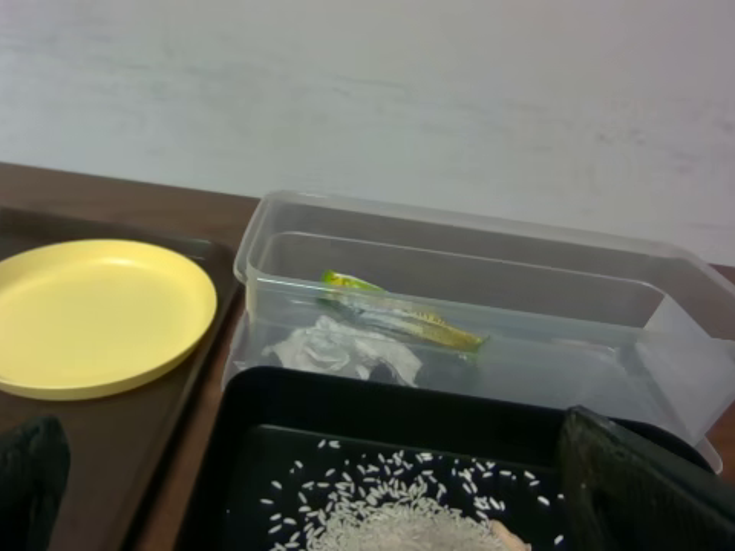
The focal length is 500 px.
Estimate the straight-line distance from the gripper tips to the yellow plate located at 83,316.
The gap is 12.9 inches.

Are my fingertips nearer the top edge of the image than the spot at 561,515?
Yes.

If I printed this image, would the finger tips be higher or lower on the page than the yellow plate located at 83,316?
The finger tips are lower in the image.

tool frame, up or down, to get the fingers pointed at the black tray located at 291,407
In the gripper's frame, pointing straight at the black tray located at 291,407 requires the gripper to move down.

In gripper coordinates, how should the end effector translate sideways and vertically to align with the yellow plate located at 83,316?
Shift 6.6 inches to the left and 4.5 inches down.

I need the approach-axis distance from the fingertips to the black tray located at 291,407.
The black tray located at 291,407: 6.7 inches.

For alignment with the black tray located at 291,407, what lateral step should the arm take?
0.3 inches to the left or so.

